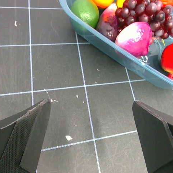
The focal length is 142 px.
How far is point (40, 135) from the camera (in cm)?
12.2
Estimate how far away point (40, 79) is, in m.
0.283
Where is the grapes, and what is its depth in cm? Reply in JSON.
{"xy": [147, 17], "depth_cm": 28.1}
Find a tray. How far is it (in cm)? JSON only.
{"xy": [154, 74], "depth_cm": 25.5}
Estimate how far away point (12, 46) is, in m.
0.295
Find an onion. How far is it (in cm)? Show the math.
Position in the image: (135, 37)
Endpoints: (127, 51), (146, 22)
Span in the image = sqrt((146 - 127)^2 + (51 - 22)^2) = 35 px
Real span ≈ 6.5 cm
Distance = focal length * real span / span in the image = 142 * 6.5 / 35 = 26.4 cm
